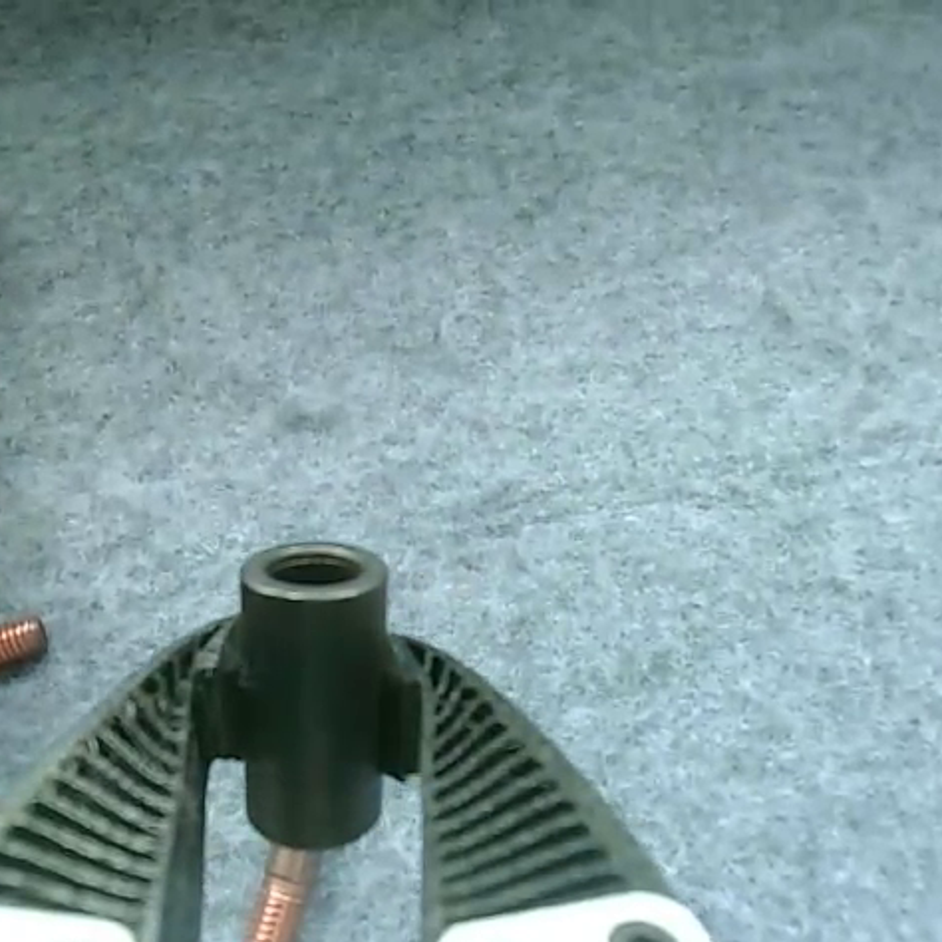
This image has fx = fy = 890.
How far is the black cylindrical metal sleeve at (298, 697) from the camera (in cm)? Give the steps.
Physical size ≈ 1.7 cm
Endpoints: (246, 702), (383, 691)
Apparent size = √((383 − 246)² + (702 − 691)²) = 137 px
Depth = focal length × physical size / apparent size = 890 × 1.7 / 137 = 11.0 cm
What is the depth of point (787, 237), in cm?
25.1
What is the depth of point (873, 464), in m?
0.213
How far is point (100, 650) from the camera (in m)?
0.201
